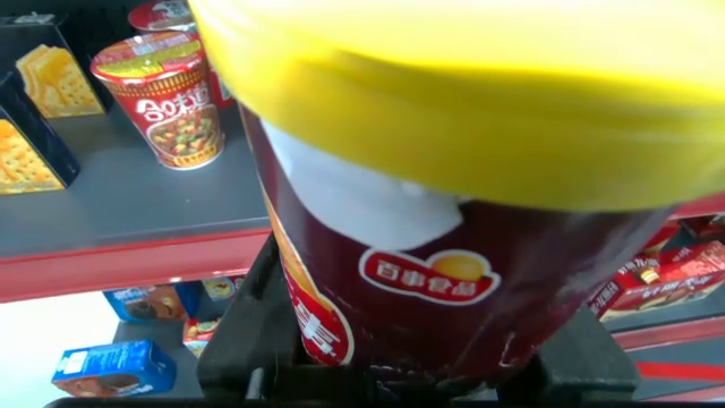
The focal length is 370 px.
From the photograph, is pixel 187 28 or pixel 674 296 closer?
pixel 187 28

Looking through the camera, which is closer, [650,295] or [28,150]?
[28,150]

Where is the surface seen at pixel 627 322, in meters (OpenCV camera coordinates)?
(0.496, 0.212, 0.716)

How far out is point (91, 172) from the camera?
1.209 ft

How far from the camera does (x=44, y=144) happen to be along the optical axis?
32.8 centimetres

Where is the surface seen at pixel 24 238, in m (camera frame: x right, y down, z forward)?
(-0.280, 0.023, 0.312)

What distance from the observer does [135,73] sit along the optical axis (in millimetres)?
294

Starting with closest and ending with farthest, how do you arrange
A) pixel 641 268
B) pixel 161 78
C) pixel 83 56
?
pixel 161 78, pixel 83 56, pixel 641 268

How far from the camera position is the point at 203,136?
355 millimetres

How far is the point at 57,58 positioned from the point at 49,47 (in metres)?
0.011

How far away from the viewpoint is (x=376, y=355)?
0.063 metres

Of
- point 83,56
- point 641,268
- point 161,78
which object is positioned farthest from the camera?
point 641,268

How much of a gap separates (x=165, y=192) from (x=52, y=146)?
10.4 centimetres

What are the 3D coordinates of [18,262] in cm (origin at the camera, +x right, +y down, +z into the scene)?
(-27.8, 4.2, 30.5)

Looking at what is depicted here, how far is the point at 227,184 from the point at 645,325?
2.575 ft

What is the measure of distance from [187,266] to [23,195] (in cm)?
17.2

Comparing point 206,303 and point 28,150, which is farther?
point 206,303

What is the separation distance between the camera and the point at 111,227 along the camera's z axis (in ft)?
1.055

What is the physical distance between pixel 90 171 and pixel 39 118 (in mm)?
62

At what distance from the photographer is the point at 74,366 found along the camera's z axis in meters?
0.585

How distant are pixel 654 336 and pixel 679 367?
0.869 ft

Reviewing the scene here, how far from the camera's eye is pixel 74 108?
0.429 metres

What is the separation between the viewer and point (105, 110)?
0.439 meters
